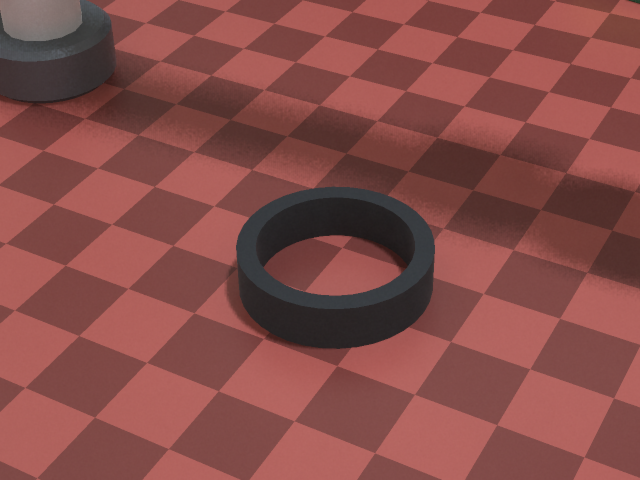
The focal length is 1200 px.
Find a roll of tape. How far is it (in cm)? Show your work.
Location: (335, 312)
Opposite edges: (238, 268), (433, 268)
Span in pixels = 433 - 238 = 195 px
Physical span ≈ 9.1 cm
Depth = focal length * physical span / span in pixels = 1200 * 9.1 / 195 = 56.0 cm
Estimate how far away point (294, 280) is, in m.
0.591
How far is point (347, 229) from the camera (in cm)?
61.6
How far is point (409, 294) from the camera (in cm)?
55.0
